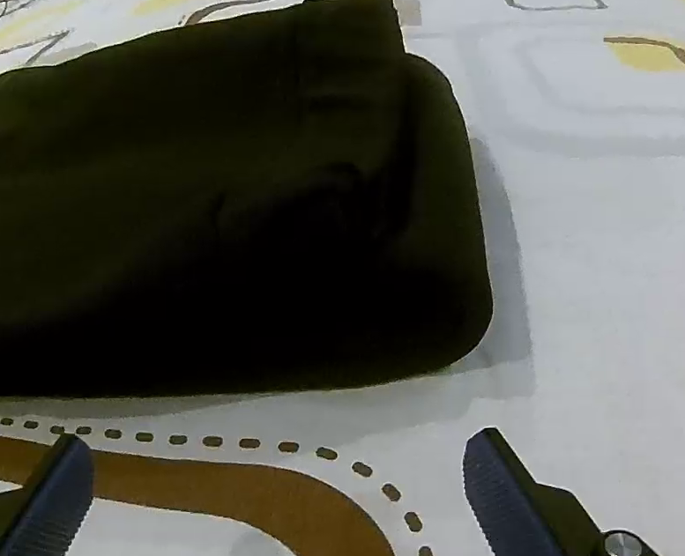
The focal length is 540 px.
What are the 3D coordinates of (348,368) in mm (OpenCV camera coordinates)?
(2, 30, 177)

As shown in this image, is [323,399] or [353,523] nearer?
[353,523]

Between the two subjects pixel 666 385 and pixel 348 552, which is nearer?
pixel 348 552

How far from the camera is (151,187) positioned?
18.0 cm

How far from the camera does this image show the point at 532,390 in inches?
6.60

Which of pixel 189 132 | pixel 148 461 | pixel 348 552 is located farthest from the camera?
pixel 189 132

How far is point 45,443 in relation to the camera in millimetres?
166

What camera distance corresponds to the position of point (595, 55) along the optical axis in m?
0.365

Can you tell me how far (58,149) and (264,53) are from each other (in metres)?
0.106

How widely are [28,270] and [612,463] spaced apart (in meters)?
0.206

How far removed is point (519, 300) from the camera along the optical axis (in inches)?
7.78

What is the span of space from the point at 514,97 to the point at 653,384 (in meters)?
0.220

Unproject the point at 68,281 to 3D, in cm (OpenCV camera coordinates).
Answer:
(-9.0, 0.1, 16.2)

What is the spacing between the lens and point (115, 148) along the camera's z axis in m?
0.210

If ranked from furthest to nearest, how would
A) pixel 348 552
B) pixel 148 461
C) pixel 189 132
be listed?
1. pixel 189 132
2. pixel 148 461
3. pixel 348 552

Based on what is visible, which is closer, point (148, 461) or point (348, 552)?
point (348, 552)

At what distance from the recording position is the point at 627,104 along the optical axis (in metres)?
0.307

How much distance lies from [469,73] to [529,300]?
221mm

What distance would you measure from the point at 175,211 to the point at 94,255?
0.110 ft

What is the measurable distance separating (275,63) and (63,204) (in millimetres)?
103

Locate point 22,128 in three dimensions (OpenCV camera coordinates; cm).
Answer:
(-16.9, -8.2, 24.4)

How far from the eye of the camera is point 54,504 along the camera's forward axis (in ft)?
0.274

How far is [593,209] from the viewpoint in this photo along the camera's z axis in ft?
0.768
